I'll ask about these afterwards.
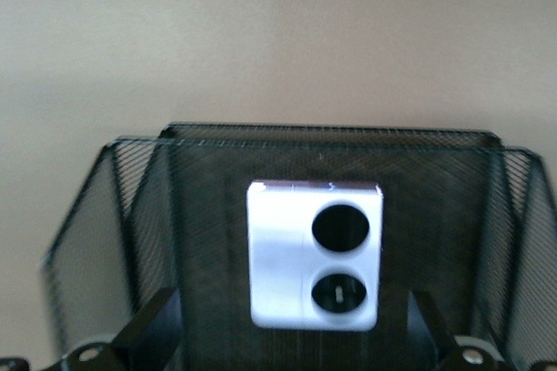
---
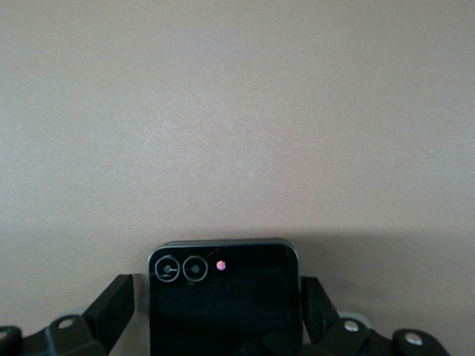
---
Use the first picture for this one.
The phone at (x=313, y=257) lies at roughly 21.9 centimetres from the camera.
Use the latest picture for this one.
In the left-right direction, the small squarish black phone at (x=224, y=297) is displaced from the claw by 0.4 centimetres to the right.
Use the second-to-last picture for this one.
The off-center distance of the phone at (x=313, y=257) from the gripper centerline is 0.6 centimetres to the right.
